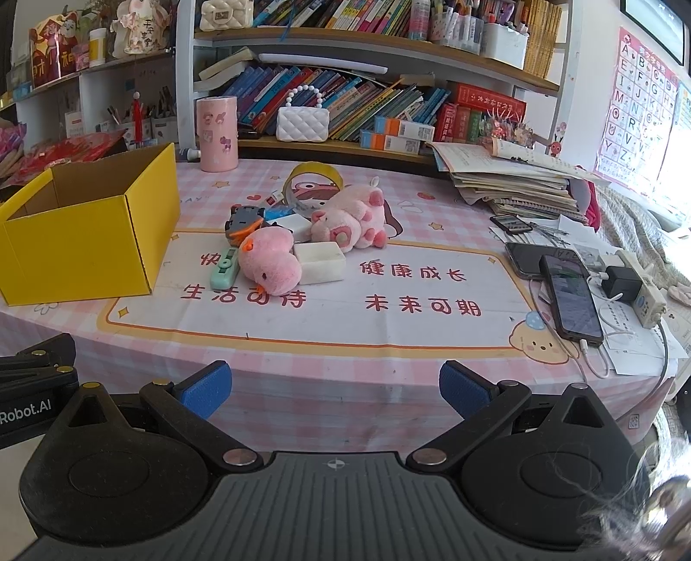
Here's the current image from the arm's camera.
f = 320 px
[request] How far are the pink plush duck at pixel (270,259) and the yellow tape roll at pixel (313,184) from each other?
1. 70 cm 2. 34 cm 3. 49 cm 4. 101 cm
[reply] 2.
[request] Where along the depth axis is the yellow tape roll at pixel (313,184), counting from the camera?
1. 102 cm 2. 36 cm 3. 61 cm
[reply] 3.
[request] Distance of the white rectangular block at pixel (322,261) from the lens?
1. 35 cm 2. 19 cm
[reply] 1.
[request] quick q: the pink plush pig at pixel (352,218) under 30 cm from the cam?
1. Yes 2. No
[reply] 2.
[request] how much deeper in the frame is the pink plush duck at pixel (270,259) than pixel (94,398)
1. 15 cm 2. 25 cm
[reply] 2.
[request] What distance separates pixel (198,270) from the camera?
1. 36 cm 2. 76 cm
[reply] 1.
